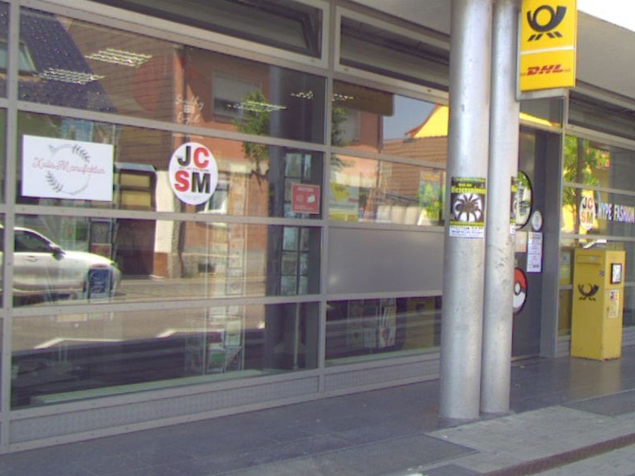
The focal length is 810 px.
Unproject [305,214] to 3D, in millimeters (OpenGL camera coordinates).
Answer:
(-99, 185, -6712)

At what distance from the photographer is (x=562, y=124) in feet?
28.9

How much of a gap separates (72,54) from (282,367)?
3.40 metres

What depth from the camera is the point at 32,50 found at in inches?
295

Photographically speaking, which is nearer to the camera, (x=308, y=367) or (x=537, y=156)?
(x=308, y=367)

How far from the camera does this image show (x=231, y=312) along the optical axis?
6.18 meters

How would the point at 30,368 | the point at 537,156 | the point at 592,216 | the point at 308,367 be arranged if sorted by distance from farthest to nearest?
the point at 592,216
the point at 537,156
the point at 30,368
the point at 308,367

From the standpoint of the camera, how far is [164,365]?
751 cm

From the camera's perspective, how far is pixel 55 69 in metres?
8.37

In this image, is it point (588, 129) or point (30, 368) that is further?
point (588, 129)

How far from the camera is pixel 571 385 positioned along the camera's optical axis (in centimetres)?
915

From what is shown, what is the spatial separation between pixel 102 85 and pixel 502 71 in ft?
16.5

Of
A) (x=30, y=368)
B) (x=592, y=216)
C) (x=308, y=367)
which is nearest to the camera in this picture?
(x=308, y=367)

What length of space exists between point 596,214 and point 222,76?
4.60m

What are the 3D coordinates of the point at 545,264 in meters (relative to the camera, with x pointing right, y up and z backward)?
(2.53, -0.28, -8.97)

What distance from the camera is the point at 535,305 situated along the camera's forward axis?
8.85 metres

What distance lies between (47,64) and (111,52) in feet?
3.42

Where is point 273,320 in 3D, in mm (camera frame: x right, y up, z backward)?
(-383, -710, -7142)

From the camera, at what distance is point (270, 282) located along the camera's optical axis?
710 centimetres

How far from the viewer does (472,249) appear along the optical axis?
5791 millimetres

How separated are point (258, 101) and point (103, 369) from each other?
401 centimetres

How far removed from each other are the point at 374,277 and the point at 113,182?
2.52 meters

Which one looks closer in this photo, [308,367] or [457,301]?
[457,301]
